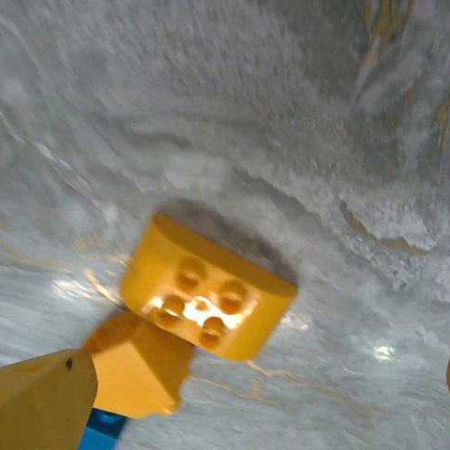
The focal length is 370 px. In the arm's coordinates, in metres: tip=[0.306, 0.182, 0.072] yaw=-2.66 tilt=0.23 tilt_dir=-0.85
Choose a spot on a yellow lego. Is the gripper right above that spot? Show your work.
Yellow lego: at (206, 296)
Where the gripper would land: (277, 301)
Gap right in the picture ≈ -0.024 m
Gap up in the picture ≈ 0.004 m
Picture right, in the arm's axes = (cos(yaw), sin(yaw)) = (cos(-2.66), sin(-2.66)) = (-0.886, -0.463)
Picture up, in the arm's axes = (-sin(yaw), cos(yaw)) = (0.463, -0.886)
Move = gap right × picture right + gap up × picture up = -0.024 × (-0.886, -0.463) + 0.004 × (0.463, -0.886) = (0.023, 0.008) m
New position = tip + move = (0.306, 0.182) + (0.023, 0.008) = (0.329, 0.190) m
Length of the move = √(0.023² + 0.008²) = 0.024 m
Lined up (within 0.02 m)? 0.024 ≥ 0.02, so no
